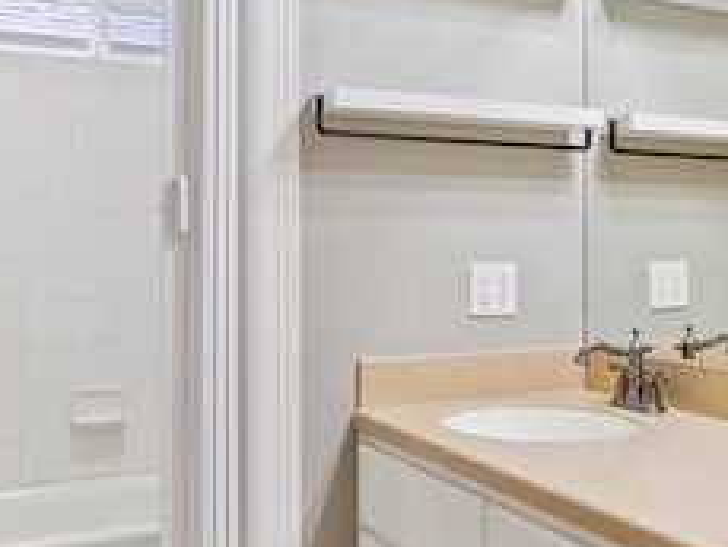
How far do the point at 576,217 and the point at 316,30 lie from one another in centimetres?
70

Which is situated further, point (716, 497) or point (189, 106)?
point (189, 106)

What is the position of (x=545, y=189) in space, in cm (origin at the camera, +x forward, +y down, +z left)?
(214, -19, -41)

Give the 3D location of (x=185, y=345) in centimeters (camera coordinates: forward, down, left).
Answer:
(198, 13, 32)

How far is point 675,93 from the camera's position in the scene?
2004 mm

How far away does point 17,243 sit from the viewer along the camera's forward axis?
3513mm

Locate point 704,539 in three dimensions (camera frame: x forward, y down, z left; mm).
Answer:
(996, 284, -361)

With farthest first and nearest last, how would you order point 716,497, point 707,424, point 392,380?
1. point 392,380
2. point 707,424
3. point 716,497

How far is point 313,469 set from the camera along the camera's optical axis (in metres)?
2.00

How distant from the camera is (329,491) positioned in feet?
6.60

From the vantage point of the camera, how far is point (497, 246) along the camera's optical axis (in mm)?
2115

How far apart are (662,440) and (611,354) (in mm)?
462

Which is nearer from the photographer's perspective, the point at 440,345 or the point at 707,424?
the point at 707,424

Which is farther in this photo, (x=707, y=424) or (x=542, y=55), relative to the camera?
(x=542, y=55)

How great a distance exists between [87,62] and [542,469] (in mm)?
2667

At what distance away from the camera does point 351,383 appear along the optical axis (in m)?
2.02

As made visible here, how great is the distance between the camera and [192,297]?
1.97m

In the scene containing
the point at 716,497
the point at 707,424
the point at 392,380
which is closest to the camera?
the point at 716,497

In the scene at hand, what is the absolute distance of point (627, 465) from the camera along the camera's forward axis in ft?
4.54

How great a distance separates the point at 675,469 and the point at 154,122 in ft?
8.91

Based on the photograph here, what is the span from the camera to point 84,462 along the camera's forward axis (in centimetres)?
357

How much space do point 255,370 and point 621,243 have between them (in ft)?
2.71

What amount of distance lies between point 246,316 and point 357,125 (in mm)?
427
